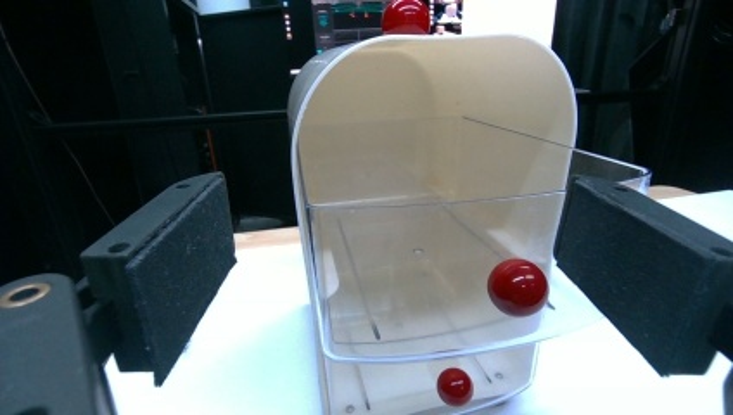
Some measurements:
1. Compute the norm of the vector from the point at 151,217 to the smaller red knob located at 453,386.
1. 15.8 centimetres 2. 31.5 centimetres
1. 15.8 centimetres
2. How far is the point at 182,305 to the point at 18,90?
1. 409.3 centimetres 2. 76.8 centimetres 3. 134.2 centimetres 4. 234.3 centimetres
3. 134.2 centimetres
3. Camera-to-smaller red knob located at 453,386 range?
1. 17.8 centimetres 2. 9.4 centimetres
1. 17.8 centimetres
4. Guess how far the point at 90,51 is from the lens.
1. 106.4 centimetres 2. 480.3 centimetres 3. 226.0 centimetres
1. 106.4 centimetres
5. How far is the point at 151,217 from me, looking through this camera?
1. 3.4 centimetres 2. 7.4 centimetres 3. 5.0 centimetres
2. 7.4 centimetres
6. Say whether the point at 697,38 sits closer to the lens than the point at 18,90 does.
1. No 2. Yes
1. No
